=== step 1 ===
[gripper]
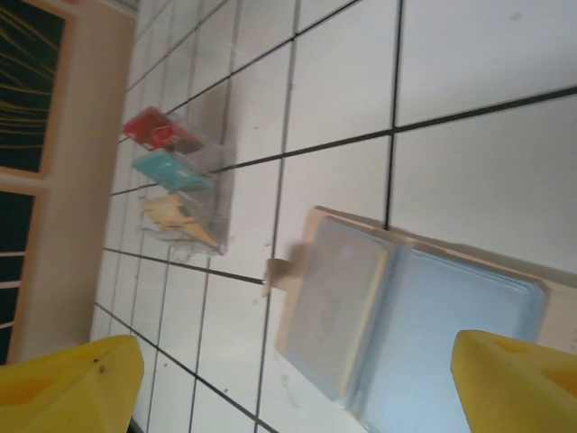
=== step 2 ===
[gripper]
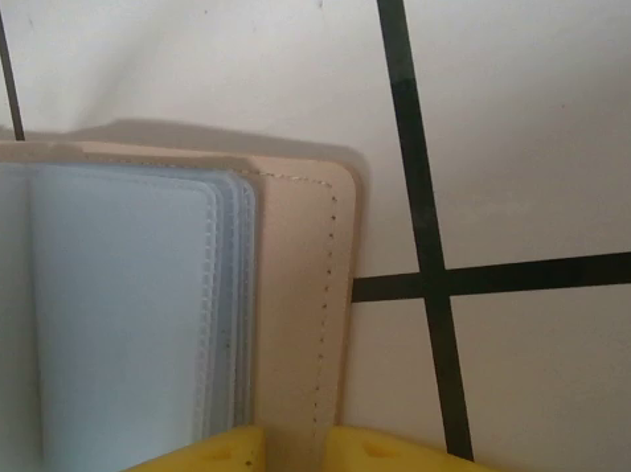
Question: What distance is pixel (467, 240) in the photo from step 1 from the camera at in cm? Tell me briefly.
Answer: 16 cm, roughly.

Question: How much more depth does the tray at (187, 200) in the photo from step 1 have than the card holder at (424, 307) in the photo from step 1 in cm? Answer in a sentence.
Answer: I'd say 14 cm.

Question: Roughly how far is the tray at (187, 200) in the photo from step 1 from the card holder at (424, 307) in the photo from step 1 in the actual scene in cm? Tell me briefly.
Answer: Around 21 cm, point to point.

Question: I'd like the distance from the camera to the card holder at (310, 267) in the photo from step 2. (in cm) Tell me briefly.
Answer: Roughly 8 cm.

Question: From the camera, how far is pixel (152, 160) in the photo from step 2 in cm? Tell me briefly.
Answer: Depth: 10 cm.

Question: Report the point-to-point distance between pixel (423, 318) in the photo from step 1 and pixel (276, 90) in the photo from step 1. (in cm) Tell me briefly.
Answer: Just about 22 cm.

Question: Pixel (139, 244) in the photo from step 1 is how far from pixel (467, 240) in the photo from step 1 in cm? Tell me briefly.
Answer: Straight line: 45 cm.

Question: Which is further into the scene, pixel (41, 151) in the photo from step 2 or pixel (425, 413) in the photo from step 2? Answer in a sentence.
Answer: The more distant is pixel (41, 151) in the photo from step 2.

